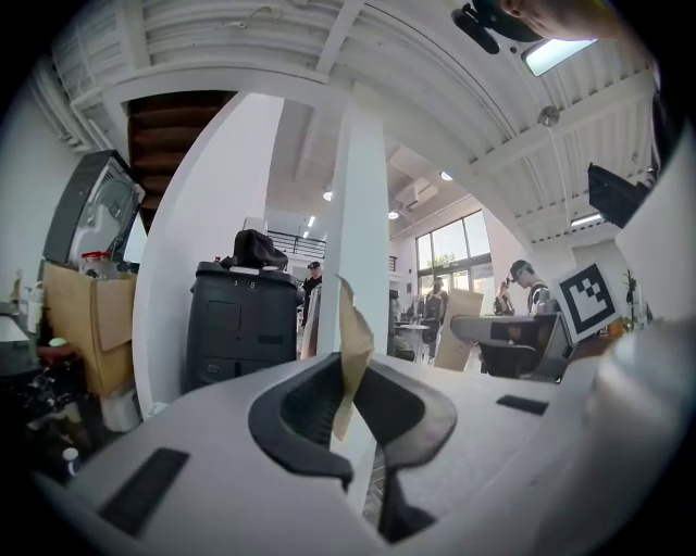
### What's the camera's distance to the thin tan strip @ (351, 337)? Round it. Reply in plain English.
Its depth is about 0.10 meters.

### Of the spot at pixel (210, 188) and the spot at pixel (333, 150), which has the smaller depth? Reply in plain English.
The spot at pixel (210, 188) is nearer.

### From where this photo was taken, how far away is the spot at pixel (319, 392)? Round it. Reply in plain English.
Somewhere near 0.08 meters.

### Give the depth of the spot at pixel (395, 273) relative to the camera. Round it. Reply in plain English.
Maybe 7.49 meters.

